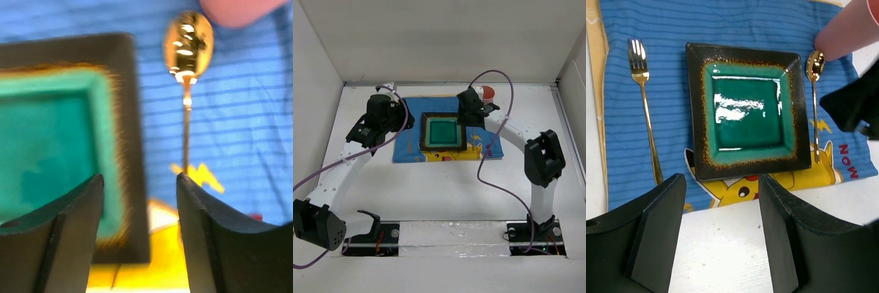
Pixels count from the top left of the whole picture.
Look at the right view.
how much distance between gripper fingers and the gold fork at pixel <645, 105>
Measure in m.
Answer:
around 0.243 m
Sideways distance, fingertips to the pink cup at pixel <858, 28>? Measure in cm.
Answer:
right by 20.8 cm
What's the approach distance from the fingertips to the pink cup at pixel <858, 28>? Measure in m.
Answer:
around 0.304 m
